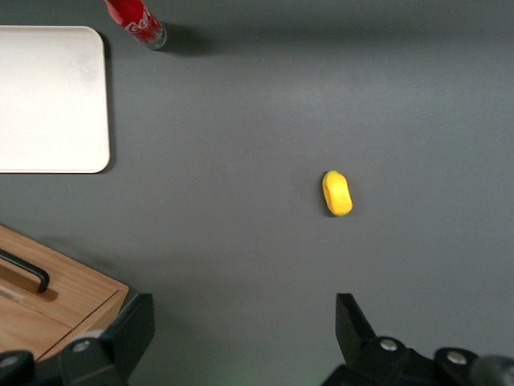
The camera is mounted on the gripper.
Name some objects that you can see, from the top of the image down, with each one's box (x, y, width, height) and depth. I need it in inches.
1. red soda bottle: [104, 0, 63, 50], 17.8 in
2. white tray: [0, 26, 109, 147], 22.9 in
3. yellow computer mouse: [322, 170, 31, 46], 21.4 in
4. wooden box: [0, 226, 128, 133], 20.3 in

